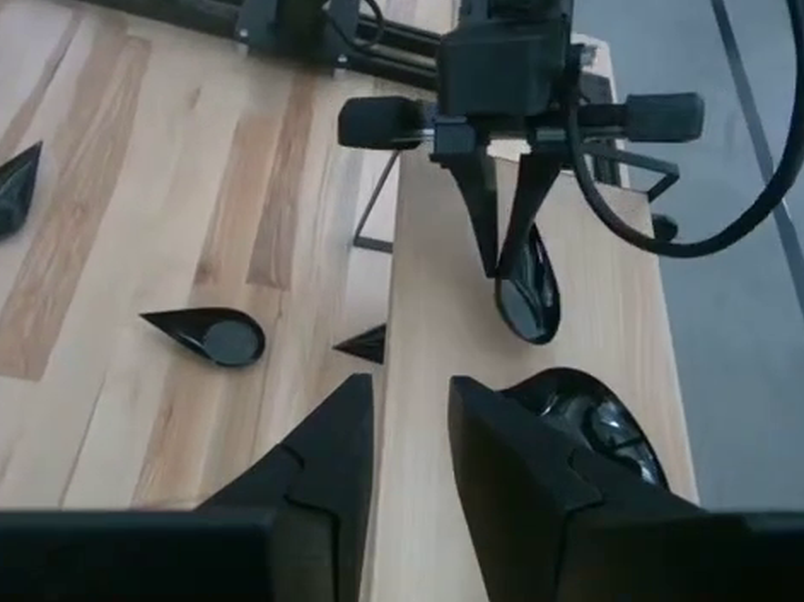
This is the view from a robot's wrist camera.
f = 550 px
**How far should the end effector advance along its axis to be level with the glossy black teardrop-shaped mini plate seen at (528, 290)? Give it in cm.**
22.0

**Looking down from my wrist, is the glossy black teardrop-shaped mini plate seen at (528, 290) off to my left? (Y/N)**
N.

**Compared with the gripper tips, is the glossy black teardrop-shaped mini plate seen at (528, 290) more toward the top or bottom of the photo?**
Top.

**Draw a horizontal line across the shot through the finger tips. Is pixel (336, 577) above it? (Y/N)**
N.

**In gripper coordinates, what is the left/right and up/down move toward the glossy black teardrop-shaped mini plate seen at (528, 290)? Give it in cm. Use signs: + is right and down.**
9.1, 5.4

